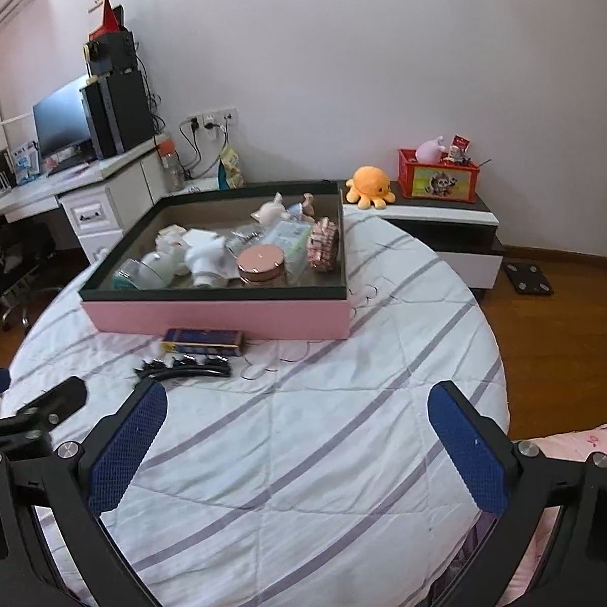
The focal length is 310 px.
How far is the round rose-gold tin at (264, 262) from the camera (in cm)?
28.4
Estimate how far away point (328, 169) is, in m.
1.37
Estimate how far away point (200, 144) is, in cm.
134.3
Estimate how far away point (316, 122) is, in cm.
123.6
